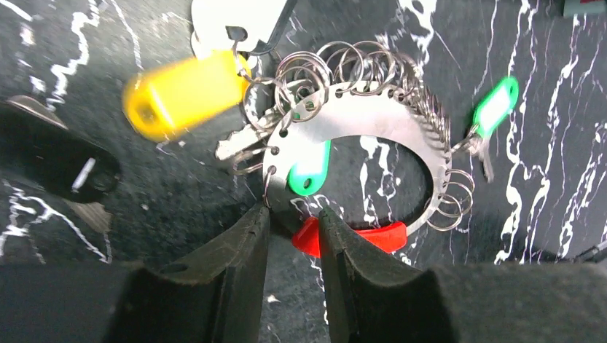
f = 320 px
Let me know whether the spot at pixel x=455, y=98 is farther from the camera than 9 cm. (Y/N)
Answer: Y
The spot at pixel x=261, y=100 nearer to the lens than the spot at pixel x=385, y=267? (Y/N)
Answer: N
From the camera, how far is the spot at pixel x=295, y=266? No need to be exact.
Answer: 17 cm
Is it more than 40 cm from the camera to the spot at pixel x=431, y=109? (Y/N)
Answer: N
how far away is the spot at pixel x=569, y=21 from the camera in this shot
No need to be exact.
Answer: 23 cm
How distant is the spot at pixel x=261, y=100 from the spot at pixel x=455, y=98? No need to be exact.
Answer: 13 cm
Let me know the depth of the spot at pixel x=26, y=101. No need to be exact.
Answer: 10 cm
